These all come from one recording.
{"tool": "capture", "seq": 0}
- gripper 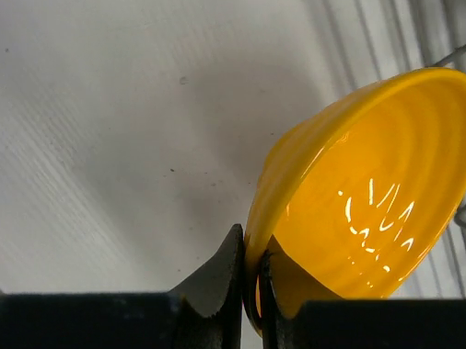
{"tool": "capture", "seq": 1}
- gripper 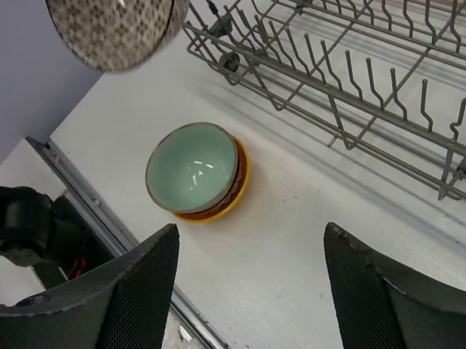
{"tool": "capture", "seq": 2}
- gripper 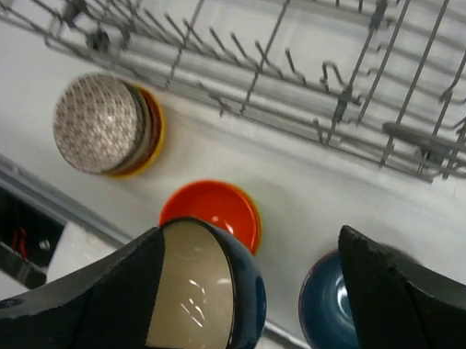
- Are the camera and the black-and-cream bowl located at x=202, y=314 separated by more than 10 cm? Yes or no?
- yes
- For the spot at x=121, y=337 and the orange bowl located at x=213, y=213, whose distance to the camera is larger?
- the orange bowl located at x=213, y=213
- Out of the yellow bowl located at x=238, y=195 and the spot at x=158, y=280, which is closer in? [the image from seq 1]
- the spot at x=158, y=280
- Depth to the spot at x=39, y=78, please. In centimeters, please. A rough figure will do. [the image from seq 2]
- ~59 cm
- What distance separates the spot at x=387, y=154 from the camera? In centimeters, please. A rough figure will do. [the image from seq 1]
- ~40 cm
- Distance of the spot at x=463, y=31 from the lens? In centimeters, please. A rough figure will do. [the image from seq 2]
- ~40 cm
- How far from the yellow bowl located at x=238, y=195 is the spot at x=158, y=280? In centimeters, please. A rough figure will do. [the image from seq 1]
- ~31 cm
